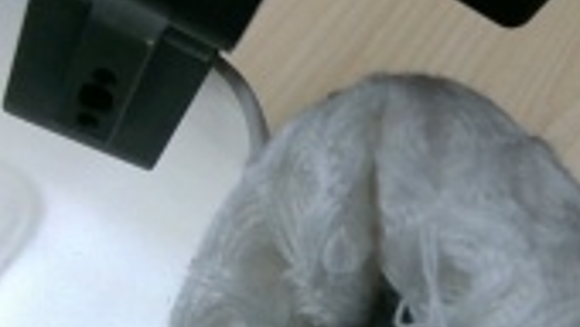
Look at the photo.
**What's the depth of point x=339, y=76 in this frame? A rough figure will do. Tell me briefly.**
Close to 32 cm.

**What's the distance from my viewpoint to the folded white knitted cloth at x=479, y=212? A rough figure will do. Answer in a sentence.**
The depth is 8 cm.

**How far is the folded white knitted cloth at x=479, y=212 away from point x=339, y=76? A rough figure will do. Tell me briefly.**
Roughly 25 cm.

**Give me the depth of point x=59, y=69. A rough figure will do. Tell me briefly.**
Around 11 cm.

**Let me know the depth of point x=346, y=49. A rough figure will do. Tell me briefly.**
33 cm.

